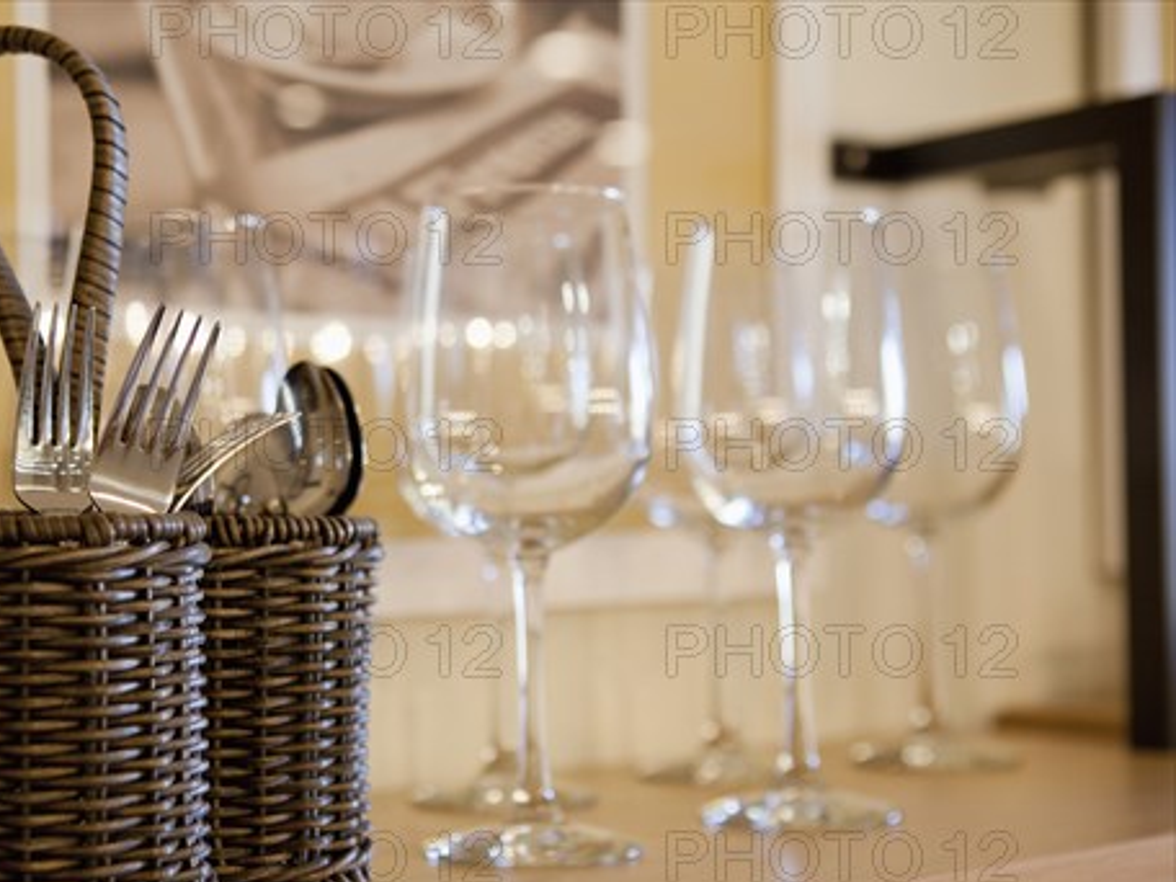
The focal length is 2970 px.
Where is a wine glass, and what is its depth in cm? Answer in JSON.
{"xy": [527, 437], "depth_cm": 96.5}
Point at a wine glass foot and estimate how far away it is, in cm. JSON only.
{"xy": [535, 847], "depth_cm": 97.2}
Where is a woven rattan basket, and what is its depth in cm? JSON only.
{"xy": [42, 741], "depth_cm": 79.9}
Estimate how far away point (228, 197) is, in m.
1.126
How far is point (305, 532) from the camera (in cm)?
88.6
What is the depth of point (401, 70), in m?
1.186
